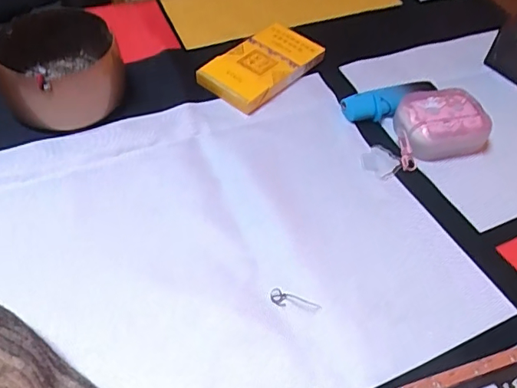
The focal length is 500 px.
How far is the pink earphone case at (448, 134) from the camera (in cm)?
37.7
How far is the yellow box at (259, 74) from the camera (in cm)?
41.8
